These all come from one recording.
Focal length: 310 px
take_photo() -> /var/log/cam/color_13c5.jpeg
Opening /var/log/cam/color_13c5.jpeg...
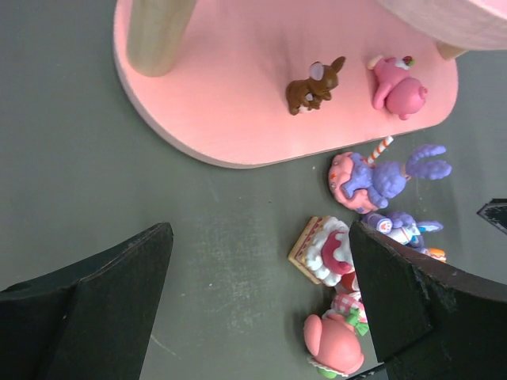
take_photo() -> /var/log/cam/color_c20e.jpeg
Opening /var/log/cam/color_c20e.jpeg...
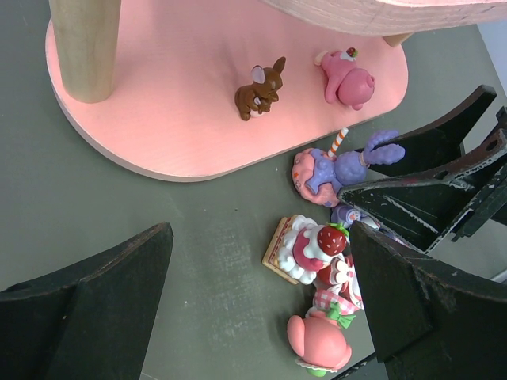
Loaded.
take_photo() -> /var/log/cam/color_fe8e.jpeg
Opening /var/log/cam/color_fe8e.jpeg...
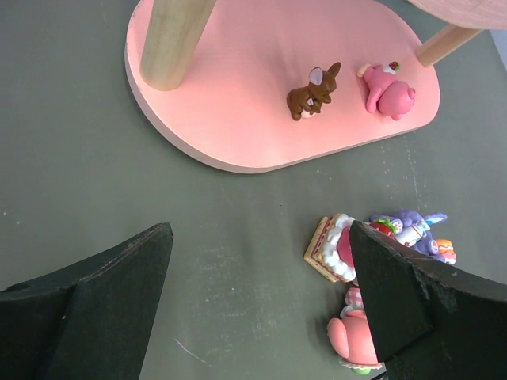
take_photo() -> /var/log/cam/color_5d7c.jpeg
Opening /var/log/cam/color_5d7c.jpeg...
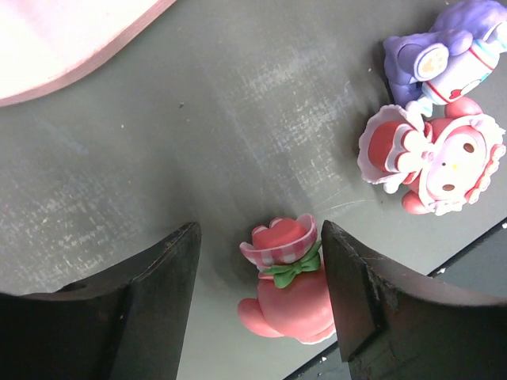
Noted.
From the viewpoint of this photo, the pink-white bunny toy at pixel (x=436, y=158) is 0.14 m away.
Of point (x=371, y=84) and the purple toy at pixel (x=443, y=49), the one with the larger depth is point (x=371, y=84).
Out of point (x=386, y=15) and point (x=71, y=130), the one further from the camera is point (x=386, y=15).
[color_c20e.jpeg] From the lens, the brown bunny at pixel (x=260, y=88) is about 0.23 m away.
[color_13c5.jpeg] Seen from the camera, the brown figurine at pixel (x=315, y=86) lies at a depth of 0.23 m.
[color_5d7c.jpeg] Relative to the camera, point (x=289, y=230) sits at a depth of 0.14 m.
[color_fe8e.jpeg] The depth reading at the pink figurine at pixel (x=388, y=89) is 0.31 m.
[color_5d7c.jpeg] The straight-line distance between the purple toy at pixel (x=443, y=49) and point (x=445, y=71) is 0.01 m.
